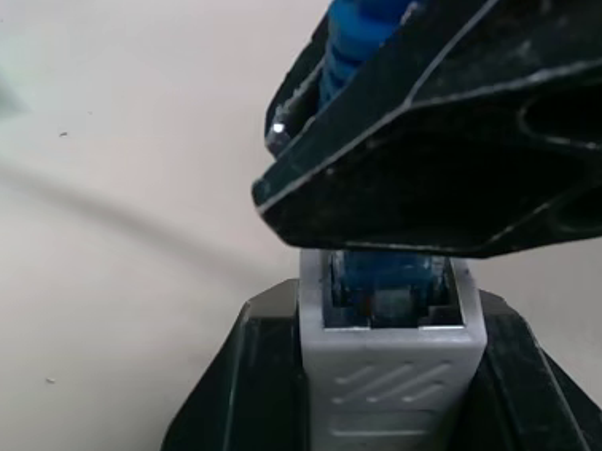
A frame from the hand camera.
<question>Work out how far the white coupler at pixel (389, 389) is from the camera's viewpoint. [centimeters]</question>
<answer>Approximately 7.0 centimeters.</answer>
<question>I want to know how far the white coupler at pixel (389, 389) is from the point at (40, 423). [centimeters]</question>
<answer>It comes to 6.1 centimeters.</answer>
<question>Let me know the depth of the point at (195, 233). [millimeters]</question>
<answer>The camera is 138 millimeters from the point at (195, 233).</answer>
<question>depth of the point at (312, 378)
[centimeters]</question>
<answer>I'd estimate 7.0 centimeters.</answer>
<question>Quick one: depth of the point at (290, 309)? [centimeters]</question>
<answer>That's 8.0 centimeters.</answer>
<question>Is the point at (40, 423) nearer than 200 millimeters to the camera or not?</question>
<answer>Yes.</answer>
